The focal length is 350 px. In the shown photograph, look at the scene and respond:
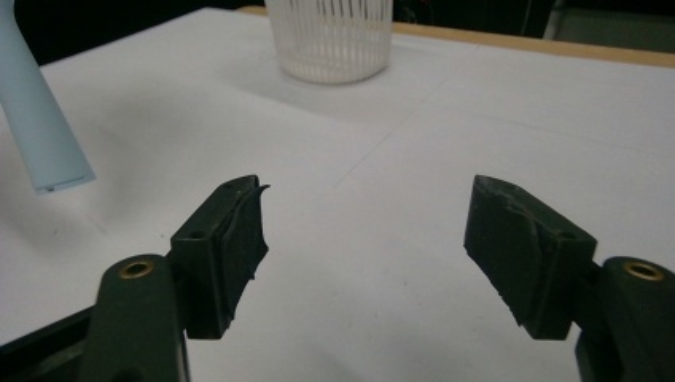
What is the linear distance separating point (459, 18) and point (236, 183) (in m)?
1.75

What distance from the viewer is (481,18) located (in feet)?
4.92

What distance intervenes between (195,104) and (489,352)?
0.33 meters

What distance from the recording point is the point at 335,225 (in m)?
0.21

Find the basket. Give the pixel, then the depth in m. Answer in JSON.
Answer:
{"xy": [331, 40], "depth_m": 0.314}

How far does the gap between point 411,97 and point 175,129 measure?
0.22m

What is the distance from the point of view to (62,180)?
7.49 inches

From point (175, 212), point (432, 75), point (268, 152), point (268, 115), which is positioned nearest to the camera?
point (175, 212)

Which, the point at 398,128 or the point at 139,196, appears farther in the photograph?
the point at 398,128

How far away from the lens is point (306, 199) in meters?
0.23

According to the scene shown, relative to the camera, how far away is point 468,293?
172 mm

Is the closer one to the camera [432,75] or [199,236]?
[199,236]

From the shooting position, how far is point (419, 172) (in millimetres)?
240

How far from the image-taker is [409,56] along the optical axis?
0.39 metres

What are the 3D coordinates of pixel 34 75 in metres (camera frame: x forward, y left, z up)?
(0.197, 0.173, 0.067)

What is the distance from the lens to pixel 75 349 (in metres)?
0.06

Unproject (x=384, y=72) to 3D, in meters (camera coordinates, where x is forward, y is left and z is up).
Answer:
(0.362, -0.051, 0.125)

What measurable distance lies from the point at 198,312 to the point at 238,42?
0.47m
